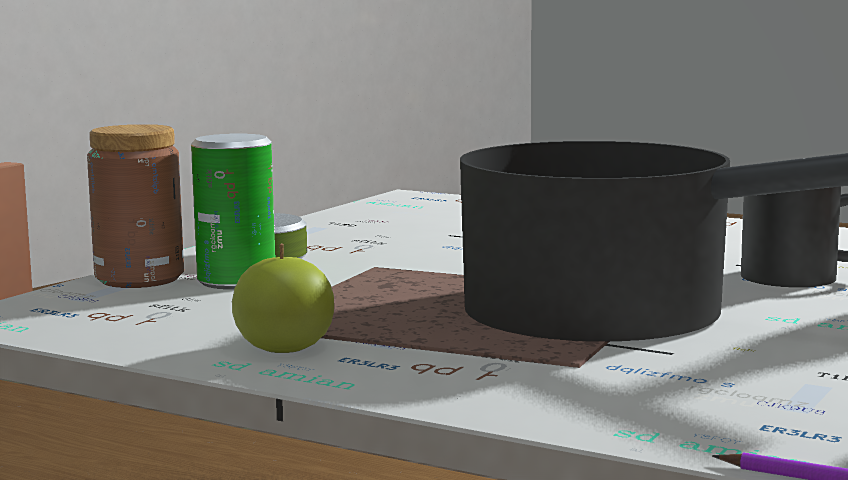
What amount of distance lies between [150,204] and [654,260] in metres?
0.425

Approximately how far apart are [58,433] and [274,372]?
2250 millimetres

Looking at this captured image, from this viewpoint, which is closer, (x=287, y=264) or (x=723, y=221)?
(x=287, y=264)

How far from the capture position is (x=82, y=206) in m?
4.485

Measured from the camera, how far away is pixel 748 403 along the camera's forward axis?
824mm

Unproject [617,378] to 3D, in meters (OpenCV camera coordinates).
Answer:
(0.124, 0.089, 0.877)

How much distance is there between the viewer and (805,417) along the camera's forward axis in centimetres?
79.8

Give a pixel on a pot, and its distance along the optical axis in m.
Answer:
[608, 234], 0.934 m

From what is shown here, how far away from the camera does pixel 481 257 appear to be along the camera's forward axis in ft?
3.248

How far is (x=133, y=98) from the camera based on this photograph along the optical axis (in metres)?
4.593

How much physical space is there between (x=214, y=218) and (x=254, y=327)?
0.221 meters

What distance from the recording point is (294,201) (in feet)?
17.203

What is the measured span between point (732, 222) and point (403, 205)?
357 mm

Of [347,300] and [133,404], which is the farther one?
[347,300]

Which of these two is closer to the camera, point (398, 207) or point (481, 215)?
point (481, 215)

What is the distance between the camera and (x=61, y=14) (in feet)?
14.222

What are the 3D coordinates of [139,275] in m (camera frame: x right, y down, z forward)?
(-0.235, 0.029, 1.130)

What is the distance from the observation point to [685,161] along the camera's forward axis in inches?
42.48
